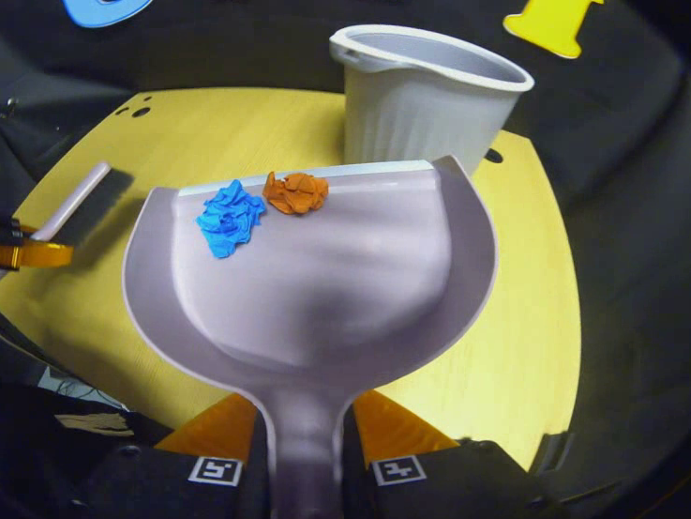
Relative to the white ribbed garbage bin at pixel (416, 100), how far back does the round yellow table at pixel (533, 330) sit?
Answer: 67 mm
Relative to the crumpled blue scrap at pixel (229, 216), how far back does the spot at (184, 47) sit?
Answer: 244 mm
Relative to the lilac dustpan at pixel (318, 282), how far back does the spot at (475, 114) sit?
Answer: 40 mm
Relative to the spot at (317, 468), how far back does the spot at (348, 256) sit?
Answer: 81 mm
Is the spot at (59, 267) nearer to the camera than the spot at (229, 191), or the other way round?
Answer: the spot at (229, 191)
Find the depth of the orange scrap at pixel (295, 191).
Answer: 168 mm
